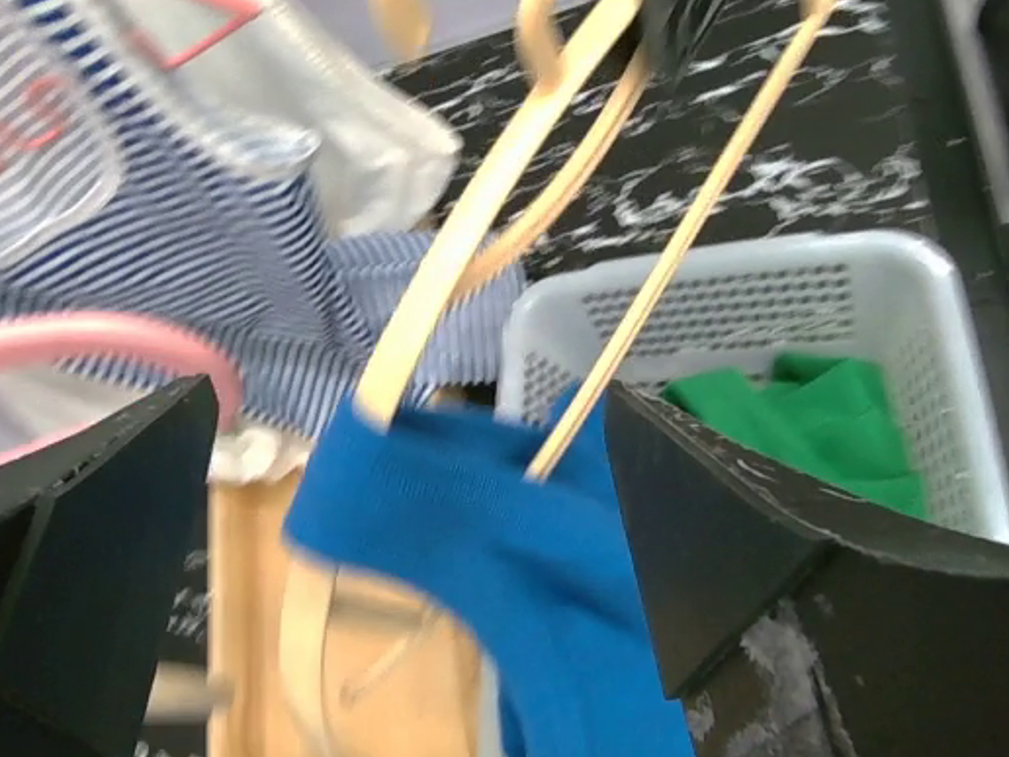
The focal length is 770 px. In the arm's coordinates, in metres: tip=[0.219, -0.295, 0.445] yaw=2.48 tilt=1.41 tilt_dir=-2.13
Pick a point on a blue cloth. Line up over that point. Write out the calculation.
Blue cloth: pixel (429, 505)
Going straight down, the gripper lands at: (762, 629)
Gap right in the image ≈ -0.034 m
Gap up in the image ≈ -0.001 m
Image right, in the arm's axes = (cos(yaw), sin(yaw)) = (cos(2.48), sin(2.48)) = (-0.789, 0.614)
Image up, in the arm's axes = (-sin(yaw), cos(yaw)) = (-0.614, -0.789)
Move = gap right × image right + gap up × image up = -0.034 × (-0.789, 0.614) + (-0.001) × (-0.614, -0.789) = (0.027, -0.020) m
Target = tip + move = (0.219, -0.295) + (0.027, -0.020) = (0.246, -0.315) m
Length of the move = √(0.027² + (-0.020)²) = 0.034 m
Lined up already (within 0.02 m)? 0.034 ≥ 0.02, so no
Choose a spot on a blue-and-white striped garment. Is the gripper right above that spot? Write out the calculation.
Blue-and-white striped garment: pixel (169, 208)
Going straight down, the gripper lands at: (762, 629)
Gap right in the image ≈ -0.249 m
Gap up in the image ≈ 0.218 m
Image right, in the arm's axes = (cos(yaw), sin(yaw)) = (cos(2.48), sin(2.48)) = (-0.789, 0.614)
Image up, in the arm's axes = (-sin(yaw), cos(yaw)) = (-0.614, -0.789)
Move = gap right × image right + gap up × image up = -0.249 × (-0.789, 0.614) + 0.218 × (-0.614, -0.789) = (0.063, -0.325) m
Target = tip + move = (0.219, -0.295) + (0.063, -0.325) = (0.282, -0.620) m
Length of the move = √(0.063² + (-0.325)²) = 0.331 m
Lined up (within 0.02 m)? 0.331 ≥ 0.02, so no
